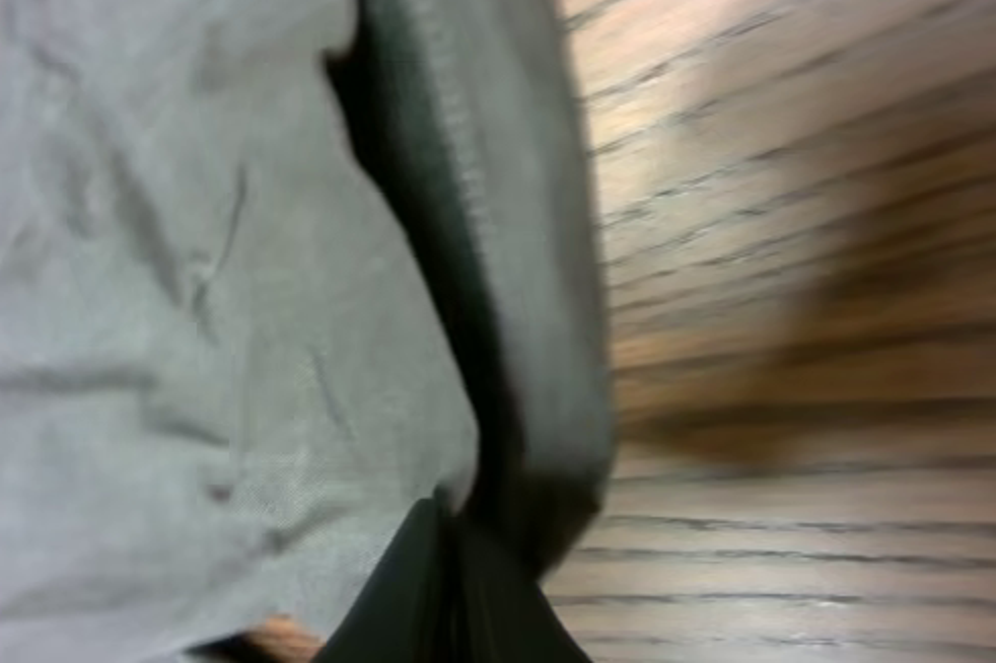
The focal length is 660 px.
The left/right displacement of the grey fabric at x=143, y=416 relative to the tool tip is 7 centimeters to the left.
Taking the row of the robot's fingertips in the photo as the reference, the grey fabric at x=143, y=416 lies above it.
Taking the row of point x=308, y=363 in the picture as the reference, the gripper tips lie below it.
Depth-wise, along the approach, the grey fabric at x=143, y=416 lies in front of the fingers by 6 centimeters.
